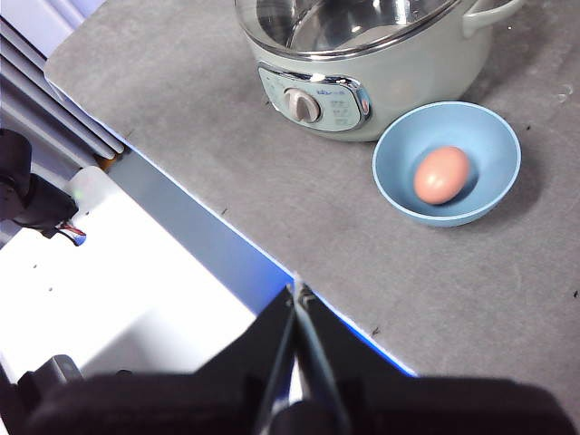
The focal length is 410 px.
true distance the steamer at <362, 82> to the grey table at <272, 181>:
160 mm.
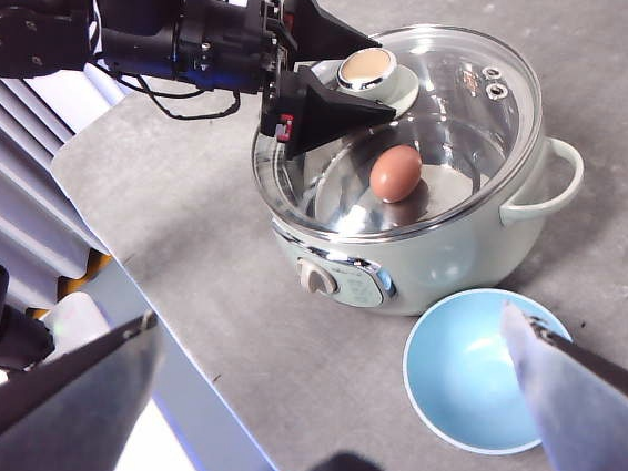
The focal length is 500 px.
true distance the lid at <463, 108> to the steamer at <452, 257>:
164 mm.
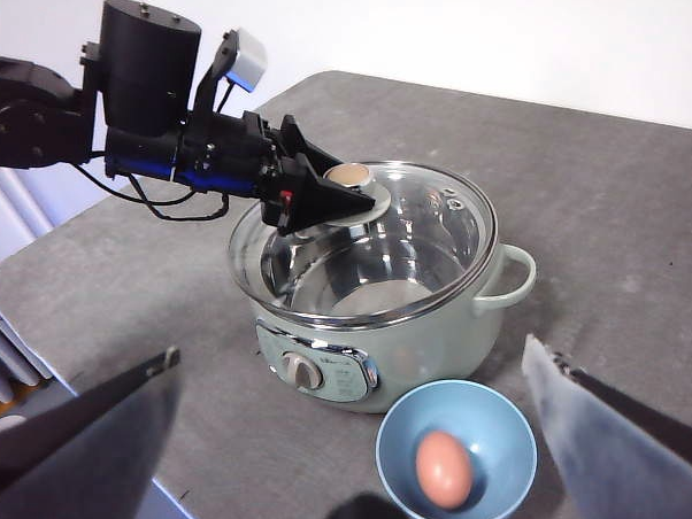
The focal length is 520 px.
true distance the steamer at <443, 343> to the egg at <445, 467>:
94 mm.
